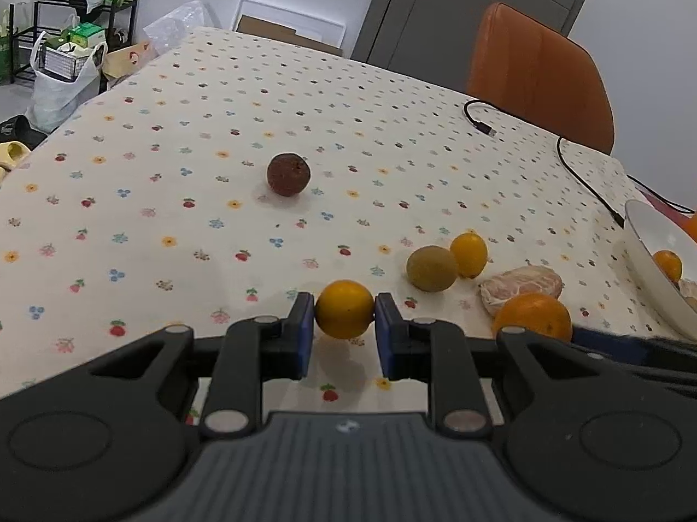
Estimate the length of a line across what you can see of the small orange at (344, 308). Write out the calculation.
Real span ≈ 2.2 cm
Edges: (344, 280), (344, 339)
Span in the image = 339 - 280 = 59 px
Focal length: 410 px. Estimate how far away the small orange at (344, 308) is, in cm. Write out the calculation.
Distance from the camera = focal length · real span / span in the image = 410 · 2.2 / 59 = 15.3 cm
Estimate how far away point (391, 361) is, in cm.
10.2
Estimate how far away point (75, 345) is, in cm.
12.6
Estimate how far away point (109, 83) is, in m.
1.402
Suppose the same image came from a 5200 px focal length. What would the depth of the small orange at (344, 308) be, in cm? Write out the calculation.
Distance from the camera = focal length · real span / span in the image = 5200 · 2.2 / 59 = 193.9 cm
